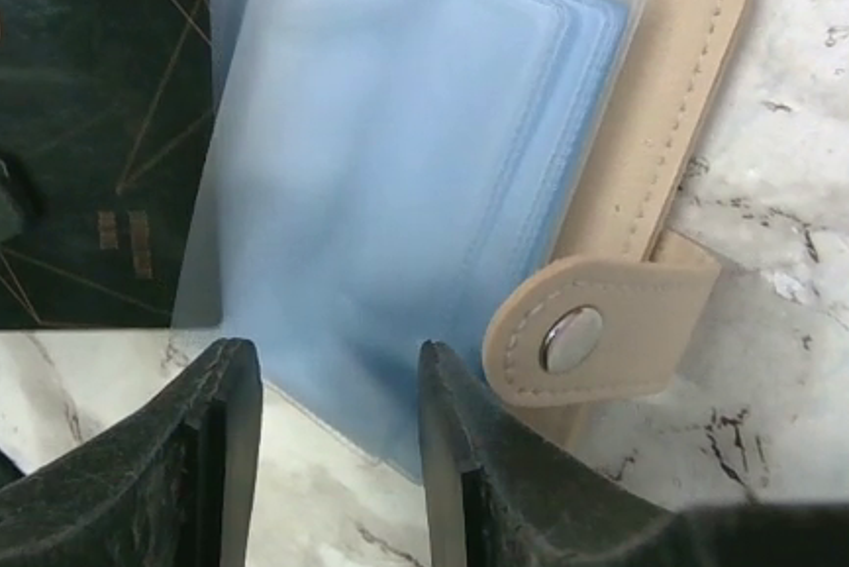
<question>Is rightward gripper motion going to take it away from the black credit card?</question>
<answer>yep</answer>
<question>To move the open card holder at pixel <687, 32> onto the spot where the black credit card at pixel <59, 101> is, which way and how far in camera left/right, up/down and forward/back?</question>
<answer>left: 10.3 cm, down: 0.7 cm and forward: 1.8 cm</answer>
